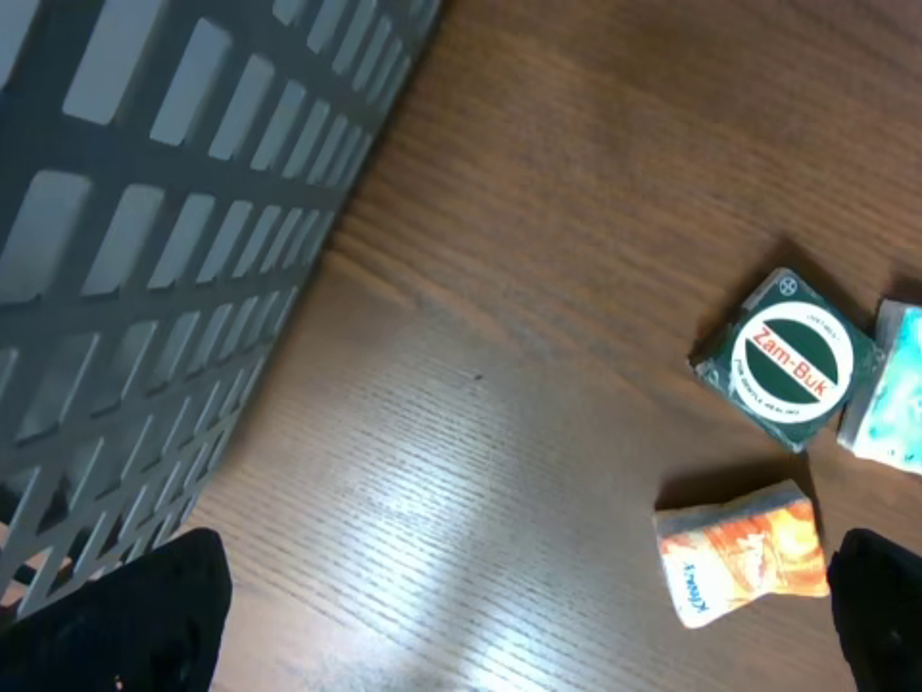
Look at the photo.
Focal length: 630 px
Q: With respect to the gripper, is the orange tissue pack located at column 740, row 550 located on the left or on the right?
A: Compared with the jaws, the orange tissue pack located at column 740, row 550 is off to the right.
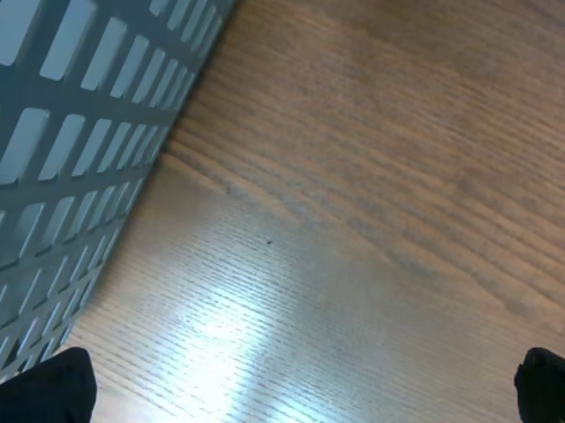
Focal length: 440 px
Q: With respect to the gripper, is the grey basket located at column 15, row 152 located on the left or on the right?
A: Compared with the jaws, the grey basket located at column 15, row 152 is off to the left.
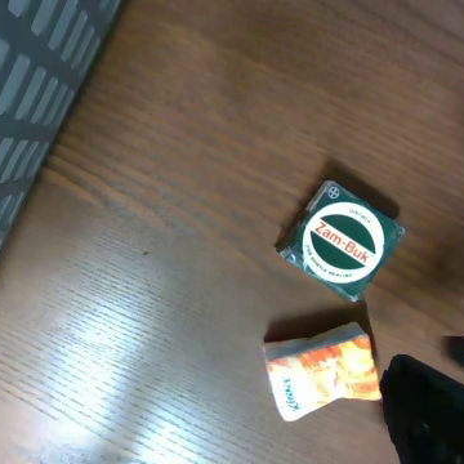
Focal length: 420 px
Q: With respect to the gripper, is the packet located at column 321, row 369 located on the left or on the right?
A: Compared with the jaws, the packet located at column 321, row 369 is off to the right.
